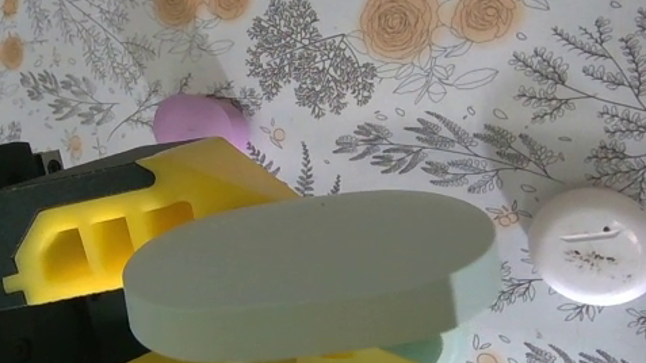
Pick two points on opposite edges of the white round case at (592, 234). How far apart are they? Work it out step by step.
Physical size ~ 4.9 cm
Edges: (577, 189), (616, 304)
Size in pixels = sqrt((616 - 577)**2 + (304 - 189)**2) = 121 px
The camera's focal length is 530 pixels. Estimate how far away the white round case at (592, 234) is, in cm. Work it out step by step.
Depth = focal length * physical size / size in pixels = 530 * 4.9 / 121 = 21.5 cm
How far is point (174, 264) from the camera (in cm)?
8.5
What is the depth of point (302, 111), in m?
0.303
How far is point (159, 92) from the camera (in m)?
0.357
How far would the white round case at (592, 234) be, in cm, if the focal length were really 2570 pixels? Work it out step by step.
Depth = focal length * physical size / size in pixels = 2570 * 4.9 / 121 = 104.1 cm
